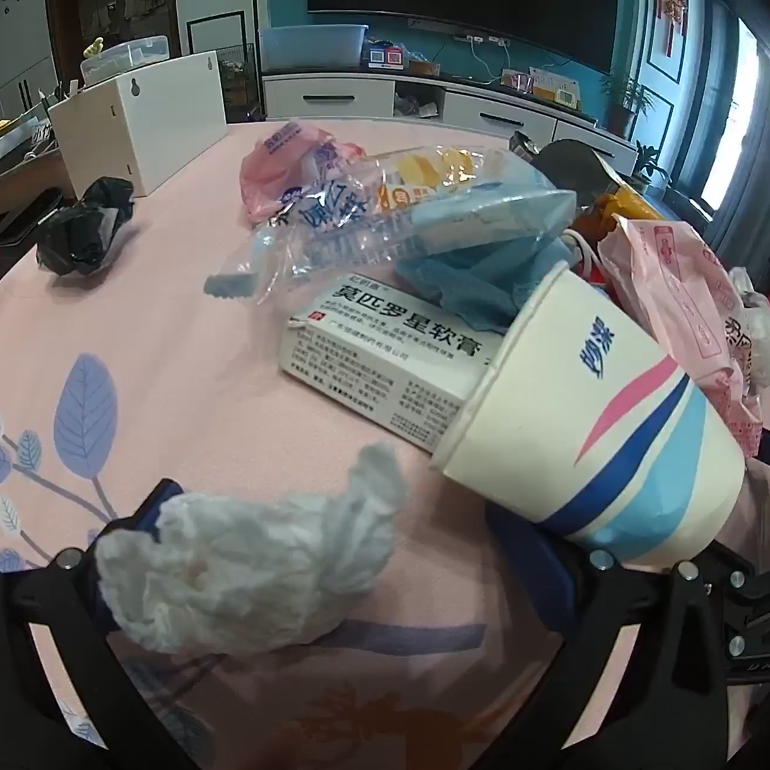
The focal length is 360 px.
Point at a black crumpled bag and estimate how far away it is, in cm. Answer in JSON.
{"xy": [84, 228], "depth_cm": 16.2}
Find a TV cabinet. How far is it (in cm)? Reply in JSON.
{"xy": [467, 106], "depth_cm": 129.3}
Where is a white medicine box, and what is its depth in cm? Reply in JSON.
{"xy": [383, 356], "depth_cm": 12.0}
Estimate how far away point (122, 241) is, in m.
0.22
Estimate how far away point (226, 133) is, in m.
0.36
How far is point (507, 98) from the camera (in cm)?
120.8
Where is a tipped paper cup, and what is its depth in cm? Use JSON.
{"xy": [597, 433], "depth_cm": 6.9}
